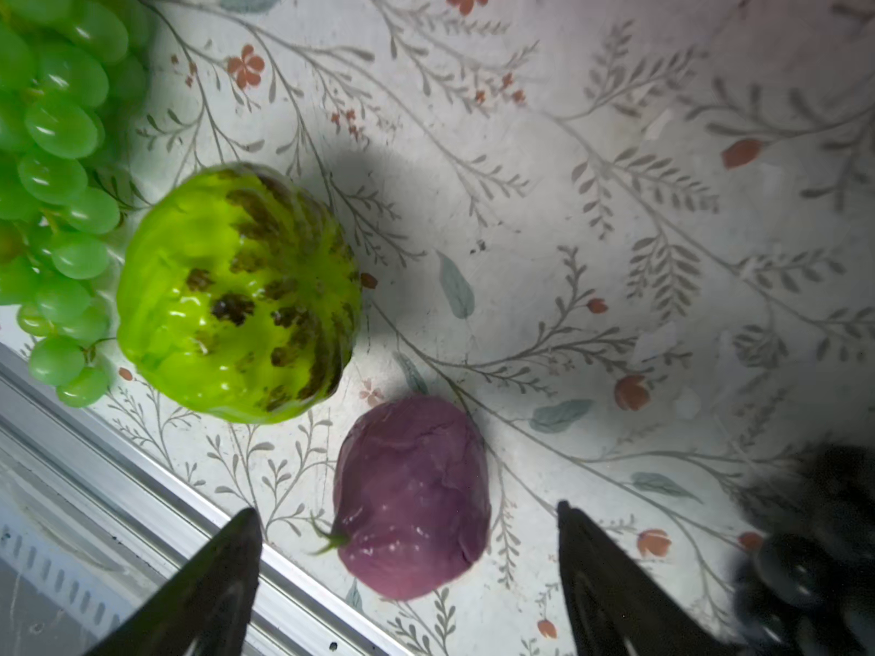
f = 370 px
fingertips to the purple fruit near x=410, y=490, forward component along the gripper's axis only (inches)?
0.5 in
